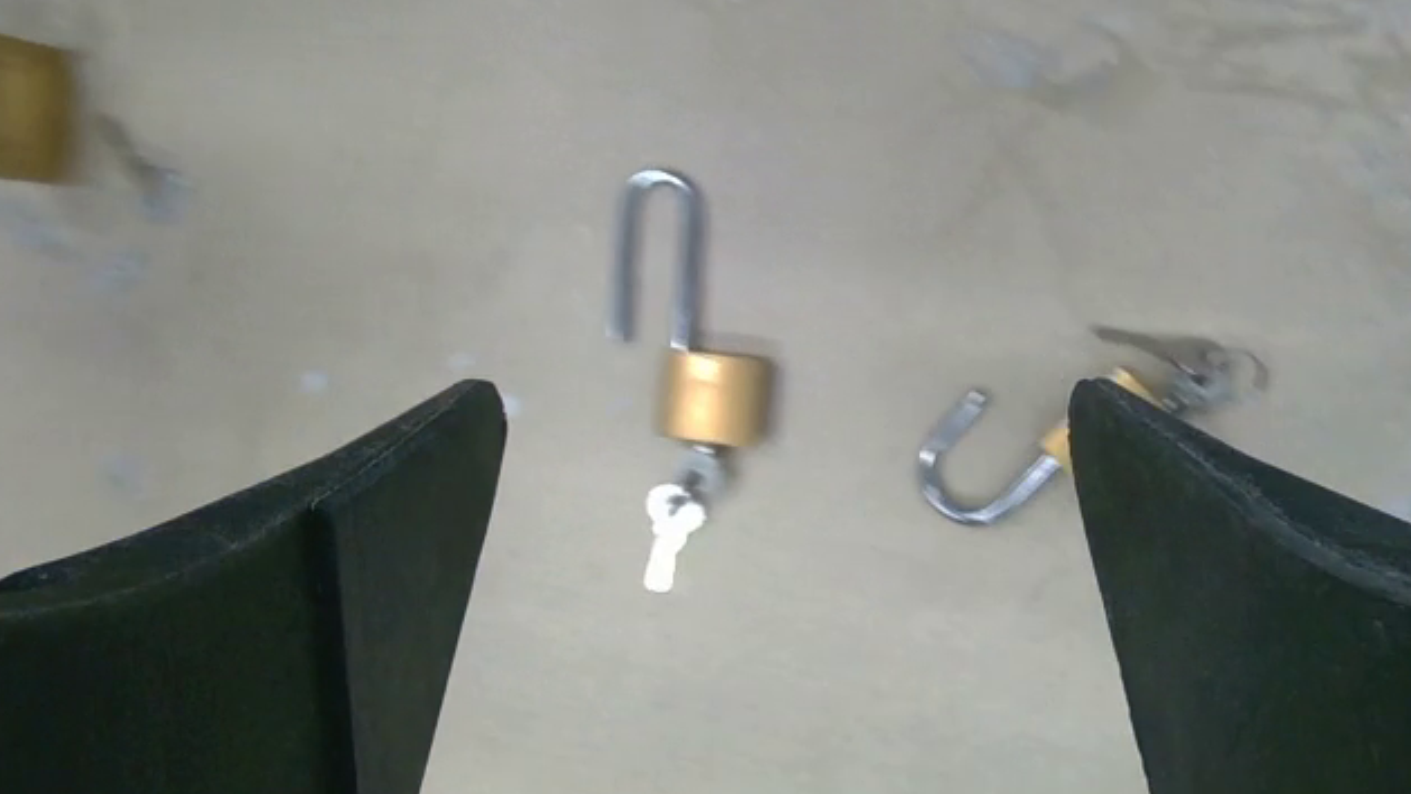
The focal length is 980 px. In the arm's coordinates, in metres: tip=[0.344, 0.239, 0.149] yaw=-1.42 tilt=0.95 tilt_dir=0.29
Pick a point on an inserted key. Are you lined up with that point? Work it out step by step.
Inserted key: pixel (669, 532)
Spot straight below the gripper: (882, 369)
Error right in the image ≈ -0.065 m
Error up in the image ≈ -0.051 m
Image right, in the arm's axes = (cos(yaw), sin(yaw)) = (cos(-1.42), sin(-1.42)) = (0.150, -0.989)
Image up, in the arm's axes = (-sin(yaw), cos(yaw)) = (0.989, 0.150)
Move = error right * image right + error up * image up = -0.065 * (0.150, -0.989) + (-0.051) * (0.989, 0.150) = (-0.060, 0.057) m
Target = tip + move = (0.344, 0.239) + (-0.060, 0.057) = (0.284, 0.296) m
Length of the move = sqrt((-0.060)^2 + 0.057^2) = 0.083 m
Lined up (within 0.02 m)? 0.083 >= 0.02, so no
